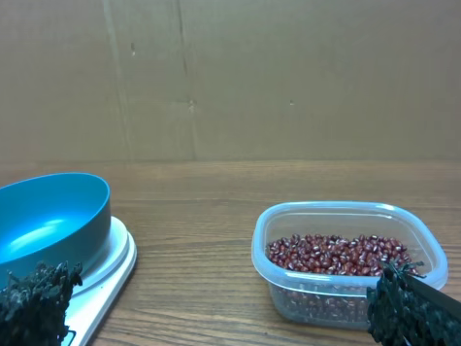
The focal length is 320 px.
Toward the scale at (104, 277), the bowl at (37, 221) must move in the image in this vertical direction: down.
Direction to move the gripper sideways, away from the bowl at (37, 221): right.
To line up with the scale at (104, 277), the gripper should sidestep left.
